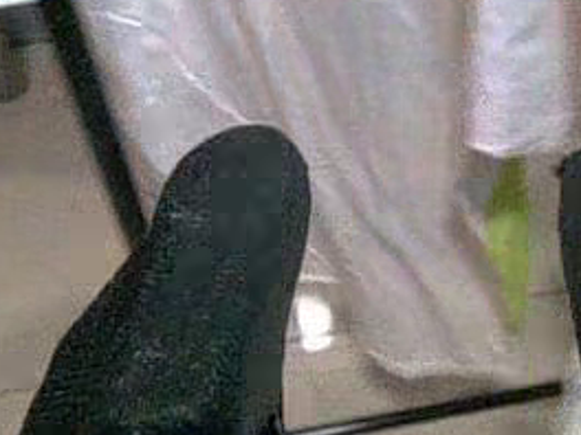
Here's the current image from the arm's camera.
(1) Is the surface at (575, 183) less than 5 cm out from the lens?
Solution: No
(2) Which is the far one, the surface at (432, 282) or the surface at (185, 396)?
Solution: surface at (432, 282)
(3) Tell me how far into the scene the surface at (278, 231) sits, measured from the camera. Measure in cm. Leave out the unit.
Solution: 8.1
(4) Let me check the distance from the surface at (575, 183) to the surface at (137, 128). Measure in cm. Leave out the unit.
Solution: 54.4
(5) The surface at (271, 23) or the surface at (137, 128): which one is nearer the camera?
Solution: surface at (271, 23)
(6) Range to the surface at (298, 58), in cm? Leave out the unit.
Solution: 52.1
